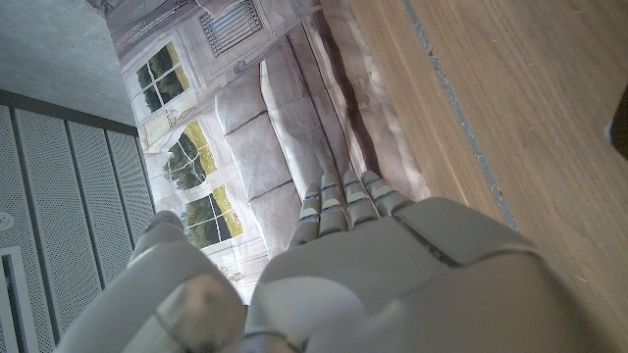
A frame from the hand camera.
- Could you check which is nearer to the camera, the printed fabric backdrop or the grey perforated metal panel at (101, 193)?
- The nearer one is the printed fabric backdrop.
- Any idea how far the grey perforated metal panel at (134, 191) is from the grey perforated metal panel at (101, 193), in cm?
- Estimated: 18.0 cm.
